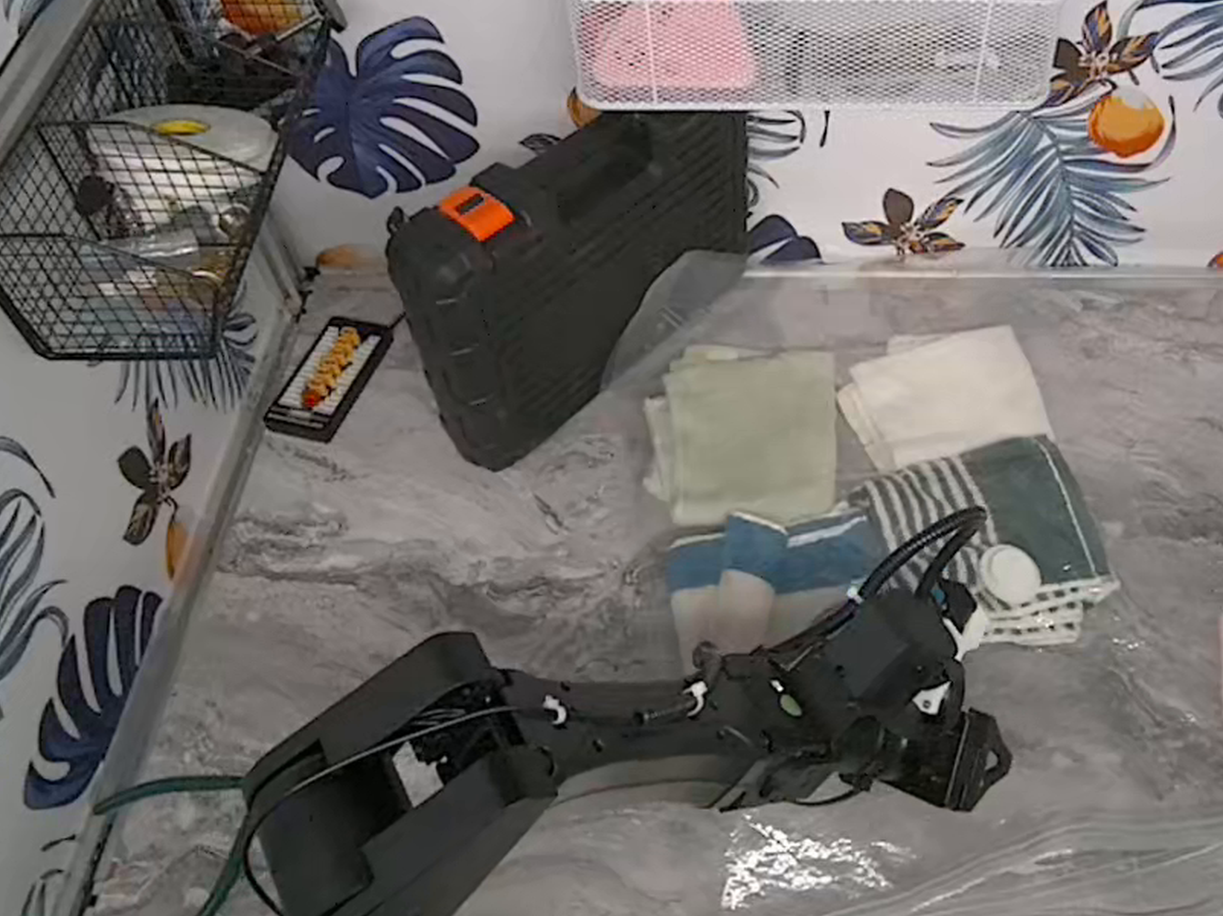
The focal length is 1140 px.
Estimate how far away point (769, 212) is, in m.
1.223
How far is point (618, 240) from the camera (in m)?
0.991
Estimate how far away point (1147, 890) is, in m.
0.845
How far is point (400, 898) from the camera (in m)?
0.453
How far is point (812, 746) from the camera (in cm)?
65.0
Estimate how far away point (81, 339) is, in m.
0.807
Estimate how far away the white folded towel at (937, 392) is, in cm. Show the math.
Actual size ≈ 19.2 cm
Endpoints: (841, 411), (1033, 374)
Size in pixels = √((1033 − 841)² + (411 − 374)²) = 196 px
Depth = focal length × actual size ÷ size in pixels = 1140 × 19.2 ÷ 196 = 111.7 cm
